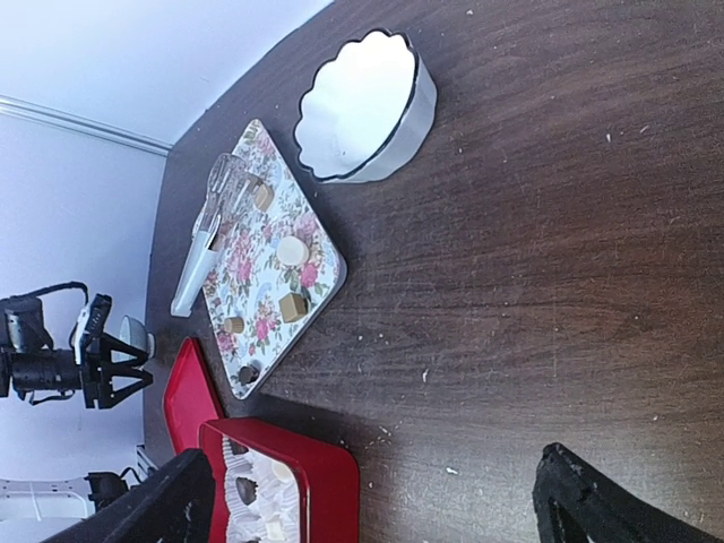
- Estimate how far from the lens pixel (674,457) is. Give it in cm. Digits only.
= 13.9
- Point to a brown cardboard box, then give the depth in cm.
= no brown cardboard box in this image
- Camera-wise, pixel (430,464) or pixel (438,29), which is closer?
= pixel (430,464)
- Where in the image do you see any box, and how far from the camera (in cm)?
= (329,488), 25.5cm
